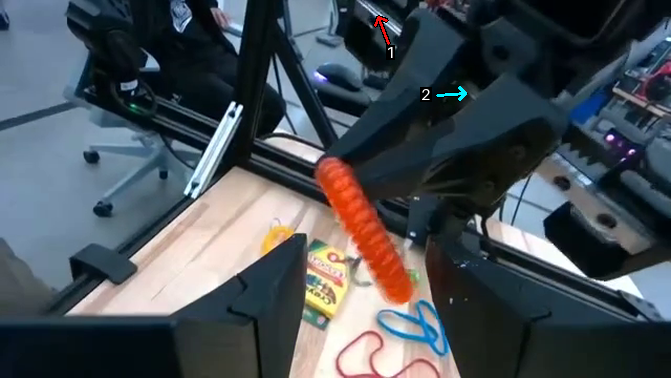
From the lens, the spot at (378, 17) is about 0.18 metres away.
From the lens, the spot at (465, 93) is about 0.15 metres away.
